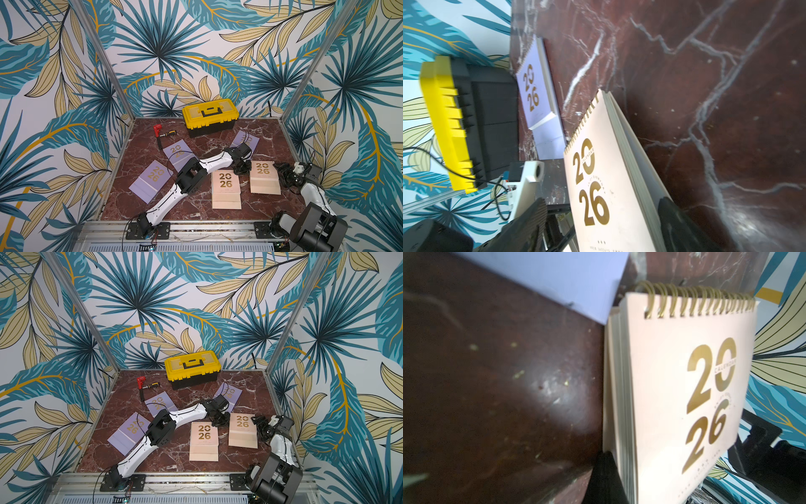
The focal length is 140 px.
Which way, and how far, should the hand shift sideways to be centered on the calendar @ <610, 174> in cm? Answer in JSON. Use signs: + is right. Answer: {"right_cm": 0.7}
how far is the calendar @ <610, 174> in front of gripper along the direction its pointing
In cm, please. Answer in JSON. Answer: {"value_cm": 2.8}
